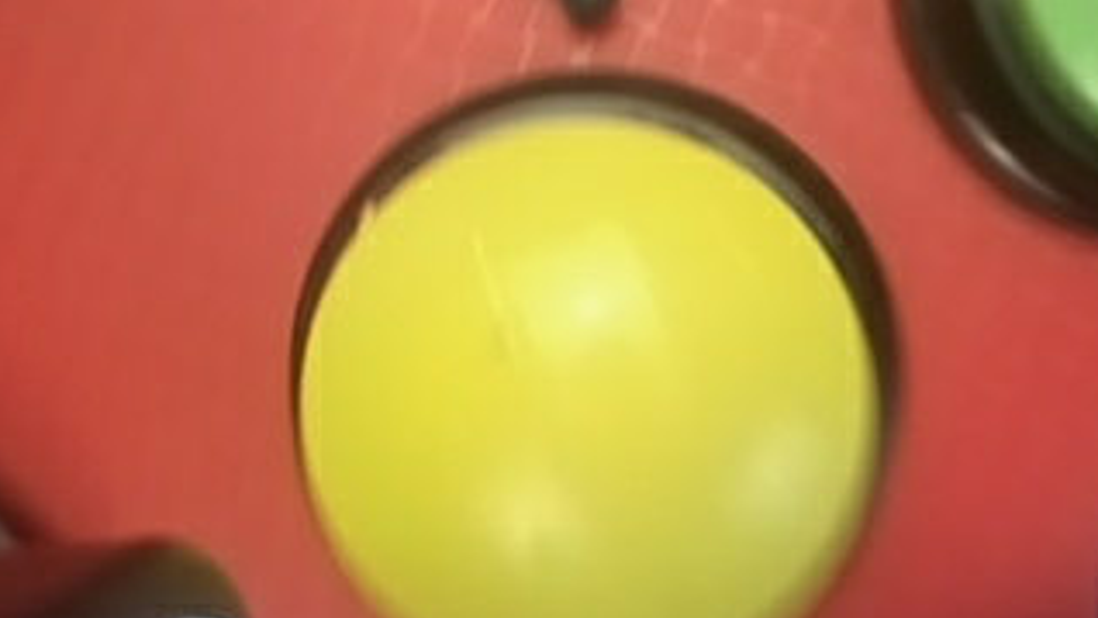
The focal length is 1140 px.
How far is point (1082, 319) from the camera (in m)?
0.172
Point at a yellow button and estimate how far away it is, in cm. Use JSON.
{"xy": [592, 395], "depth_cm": 13.3}
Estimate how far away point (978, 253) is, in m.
0.172
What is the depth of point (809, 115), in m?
0.173
